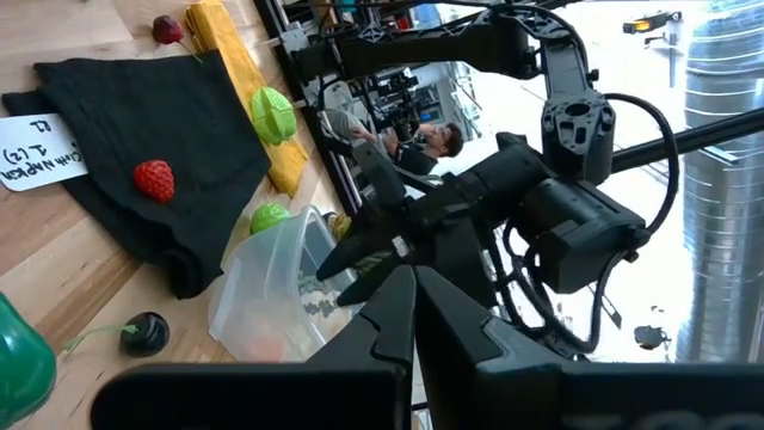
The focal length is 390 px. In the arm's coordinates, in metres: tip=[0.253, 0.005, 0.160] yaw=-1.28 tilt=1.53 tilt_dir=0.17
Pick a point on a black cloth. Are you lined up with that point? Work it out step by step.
Black cloth: pixel (131, 155)
Where the gripper would land if lowered vertically: (14, 396)
Error right in the image ≈ -0.047 m (measured in the arm's xy plane; from this camera angle, the point appears right of the landing spot)
Error up in the image ≈ 0.159 m
Image right, in the arm's axes = (cos(yaw), sin(yaw)) = (cos(-1.28), sin(-1.28)) = (0.287, -0.958)
Image up, in the arm's axes = (-sin(yaw), cos(yaw)) = (0.958, 0.287)
Move = error right × image right + error up × image up = -0.047 × (0.287, -0.958) + 0.159 × (0.958, 0.287) = (0.139, 0.091) m
Goal = tip + move = (0.253, 0.005) + (0.139, 0.091) = (0.392, 0.096) m
Length of the move = √(0.139² + 0.091²) = 0.166 m
Lined up (within 0.02 m)? 0.166 ≥ 0.02, so no
